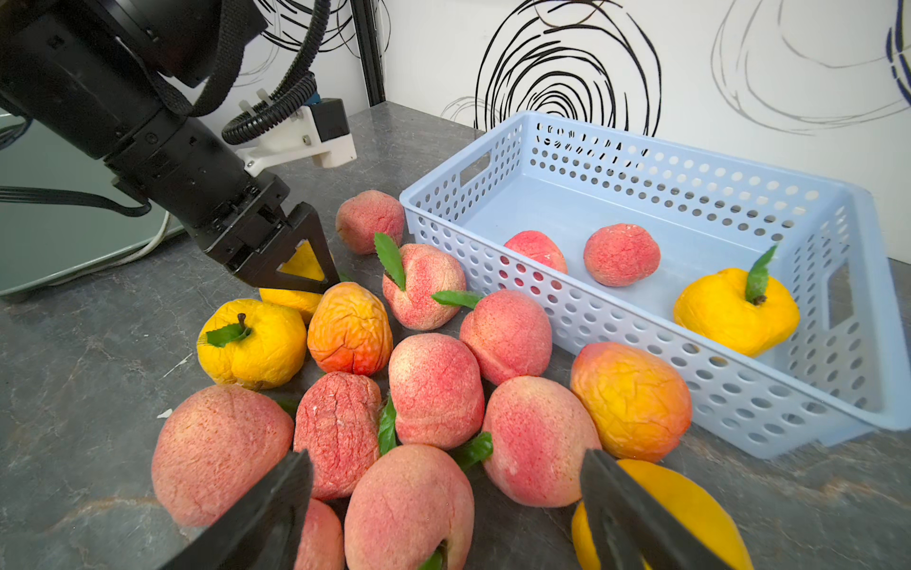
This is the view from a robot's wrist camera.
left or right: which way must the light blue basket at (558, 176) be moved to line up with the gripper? left
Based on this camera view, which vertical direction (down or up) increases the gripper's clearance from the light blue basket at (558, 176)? down
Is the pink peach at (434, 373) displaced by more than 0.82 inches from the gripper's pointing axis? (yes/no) Yes
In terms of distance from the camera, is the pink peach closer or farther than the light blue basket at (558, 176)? closer
